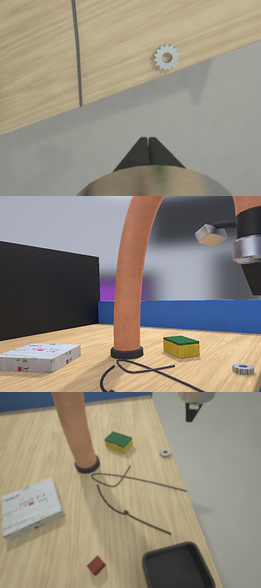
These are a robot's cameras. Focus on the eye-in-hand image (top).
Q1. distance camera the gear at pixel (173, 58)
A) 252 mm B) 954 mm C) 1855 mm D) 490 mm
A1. A)

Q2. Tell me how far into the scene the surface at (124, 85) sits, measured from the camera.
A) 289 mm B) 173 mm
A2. A)

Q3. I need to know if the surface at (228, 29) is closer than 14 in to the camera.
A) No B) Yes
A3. B)

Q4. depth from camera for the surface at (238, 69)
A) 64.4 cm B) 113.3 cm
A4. B)

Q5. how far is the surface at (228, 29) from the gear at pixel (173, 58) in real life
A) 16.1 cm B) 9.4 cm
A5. B)

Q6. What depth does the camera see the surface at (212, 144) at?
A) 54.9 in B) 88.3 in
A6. A)

